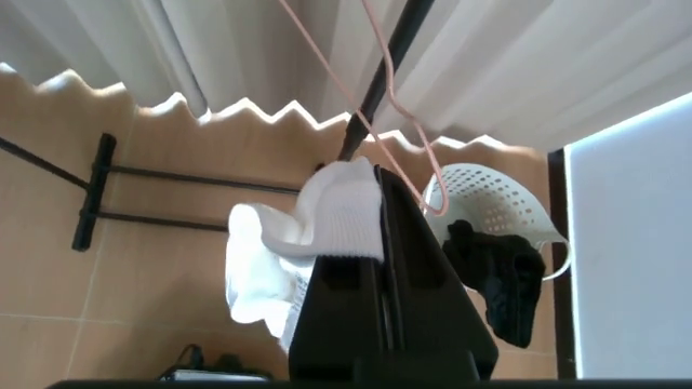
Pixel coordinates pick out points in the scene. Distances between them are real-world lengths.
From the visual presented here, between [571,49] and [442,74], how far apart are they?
0.314 m

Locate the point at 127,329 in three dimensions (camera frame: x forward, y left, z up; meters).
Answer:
(1.103, 0.695, -0.421)

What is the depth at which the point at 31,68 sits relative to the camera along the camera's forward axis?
3.726ft

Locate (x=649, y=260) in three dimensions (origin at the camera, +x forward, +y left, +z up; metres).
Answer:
(1.048, -0.906, -0.193)

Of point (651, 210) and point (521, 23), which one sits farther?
point (651, 210)

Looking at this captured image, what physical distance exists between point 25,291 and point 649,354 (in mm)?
1880

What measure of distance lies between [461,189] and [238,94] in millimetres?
869

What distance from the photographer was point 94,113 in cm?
123.6

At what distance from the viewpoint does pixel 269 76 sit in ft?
3.522

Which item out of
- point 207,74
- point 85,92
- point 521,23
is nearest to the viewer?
point 521,23

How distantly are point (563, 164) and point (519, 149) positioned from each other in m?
0.176

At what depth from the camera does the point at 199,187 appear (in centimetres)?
124.2

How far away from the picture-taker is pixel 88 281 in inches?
43.88

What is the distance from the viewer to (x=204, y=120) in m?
1.299

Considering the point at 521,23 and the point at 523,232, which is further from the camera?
the point at 523,232

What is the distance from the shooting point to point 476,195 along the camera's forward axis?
1271 mm

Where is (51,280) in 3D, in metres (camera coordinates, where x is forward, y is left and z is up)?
(1.096, 0.931, -0.265)

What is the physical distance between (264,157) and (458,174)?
2.277ft

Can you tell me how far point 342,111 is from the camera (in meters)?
1.335

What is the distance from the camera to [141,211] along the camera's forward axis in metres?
1.192

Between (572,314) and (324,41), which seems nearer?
(324,41)

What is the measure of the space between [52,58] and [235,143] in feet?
1.905

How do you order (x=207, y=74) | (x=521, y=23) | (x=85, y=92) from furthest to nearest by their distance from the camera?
(x=85, y=92)
(x=207, y=74)
(x=521, y=23)
